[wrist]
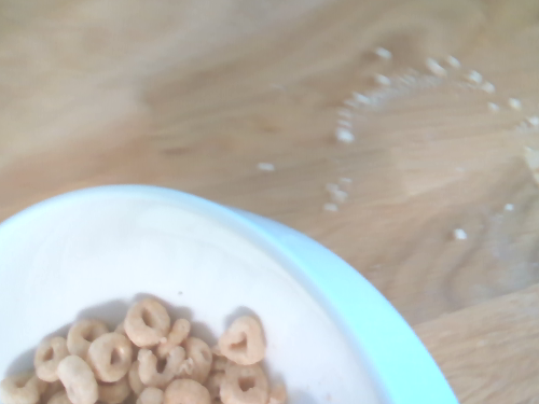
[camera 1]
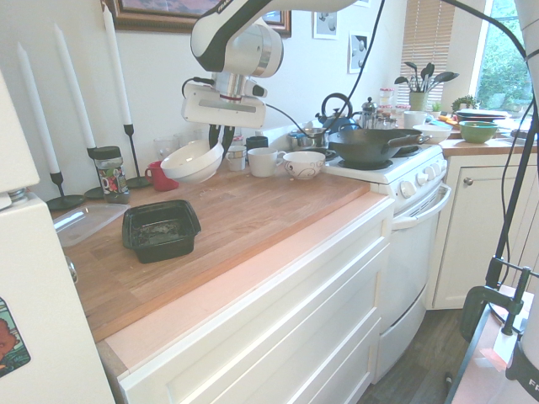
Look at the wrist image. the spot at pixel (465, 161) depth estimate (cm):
27.7
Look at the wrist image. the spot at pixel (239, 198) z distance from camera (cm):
29.6
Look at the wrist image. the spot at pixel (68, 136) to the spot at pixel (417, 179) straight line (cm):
16.7
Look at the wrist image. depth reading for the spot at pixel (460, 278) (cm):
27.1
